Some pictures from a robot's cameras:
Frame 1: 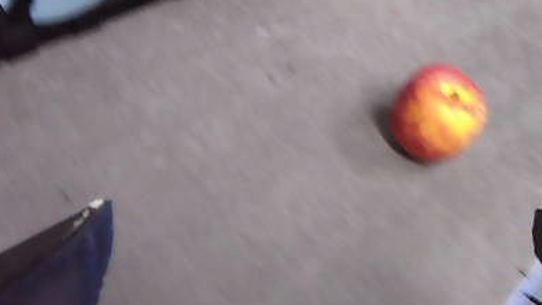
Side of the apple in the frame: right.
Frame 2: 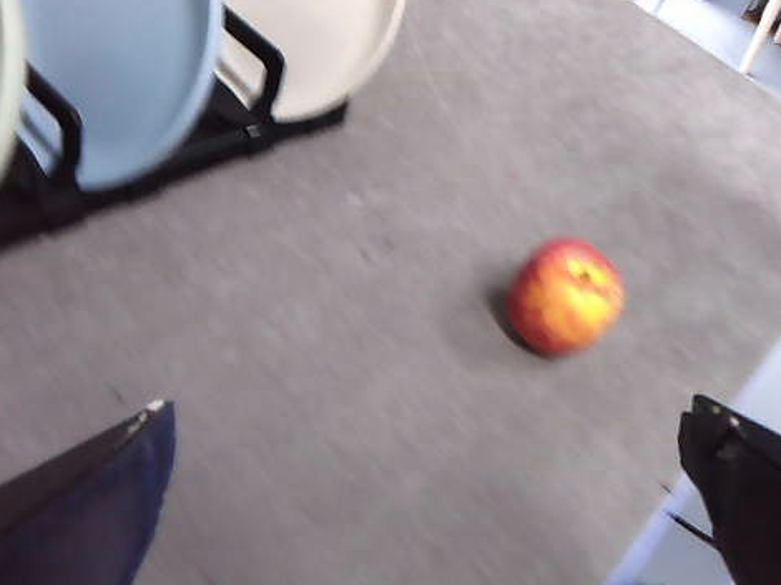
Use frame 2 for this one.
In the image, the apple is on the right.
